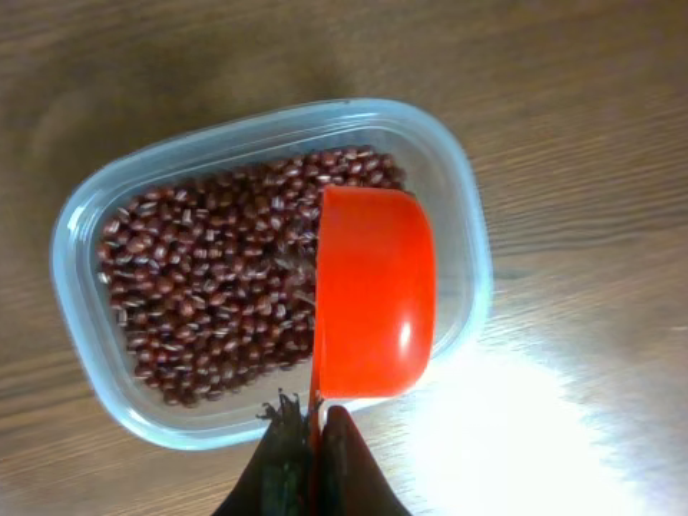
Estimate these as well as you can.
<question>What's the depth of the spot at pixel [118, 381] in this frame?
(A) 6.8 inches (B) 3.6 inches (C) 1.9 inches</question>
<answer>(A)</answer>
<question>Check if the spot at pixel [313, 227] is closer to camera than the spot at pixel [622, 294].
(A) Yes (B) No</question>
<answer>(A)</answer>
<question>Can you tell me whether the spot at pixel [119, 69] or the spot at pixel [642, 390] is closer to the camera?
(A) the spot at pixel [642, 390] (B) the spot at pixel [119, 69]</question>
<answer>(B)</answer>
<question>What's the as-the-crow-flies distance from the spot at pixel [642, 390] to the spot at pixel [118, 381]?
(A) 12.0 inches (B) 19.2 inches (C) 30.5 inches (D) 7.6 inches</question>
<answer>(A)</answer>
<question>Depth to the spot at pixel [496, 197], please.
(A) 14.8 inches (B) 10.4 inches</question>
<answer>(B)</answer>
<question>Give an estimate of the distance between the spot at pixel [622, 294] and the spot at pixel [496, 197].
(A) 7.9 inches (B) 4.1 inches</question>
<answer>(B)</answer>
